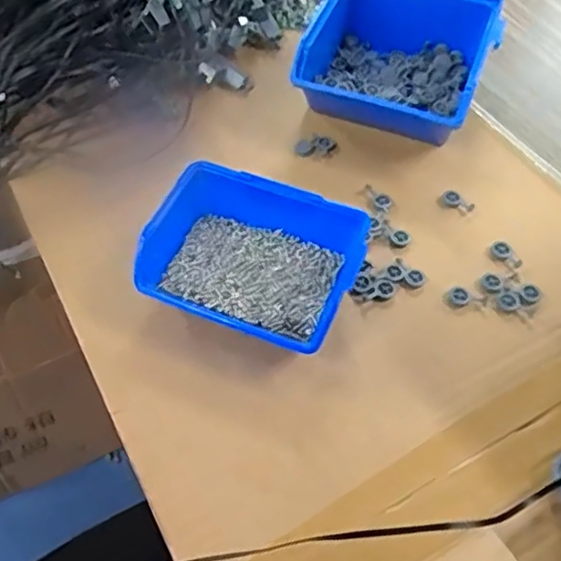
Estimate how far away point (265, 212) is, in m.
0.335
